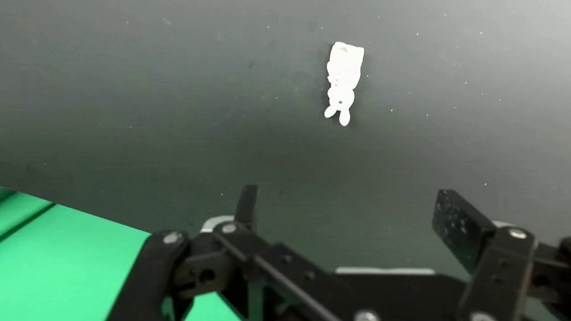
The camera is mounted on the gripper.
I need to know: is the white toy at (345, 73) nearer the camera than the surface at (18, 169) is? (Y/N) Y
